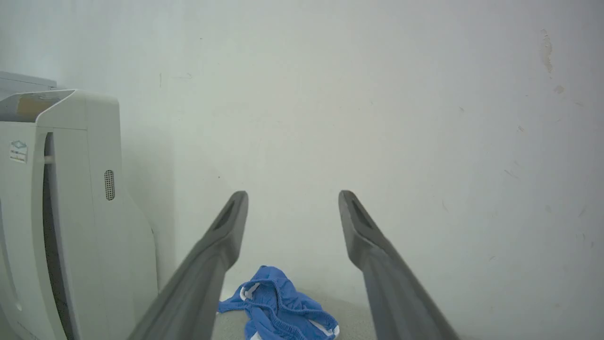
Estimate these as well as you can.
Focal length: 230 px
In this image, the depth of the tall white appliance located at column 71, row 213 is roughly 52.1 cm.
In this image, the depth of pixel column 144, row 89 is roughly 82.3 cm.
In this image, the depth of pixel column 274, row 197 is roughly 68.5 cm.
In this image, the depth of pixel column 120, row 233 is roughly 65.3 cm.
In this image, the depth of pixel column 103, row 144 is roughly 57.3 cm.
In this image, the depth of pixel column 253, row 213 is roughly 71.5 cm.
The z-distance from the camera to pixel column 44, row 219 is 49.7 cm.
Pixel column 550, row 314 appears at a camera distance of 47.3 cm.
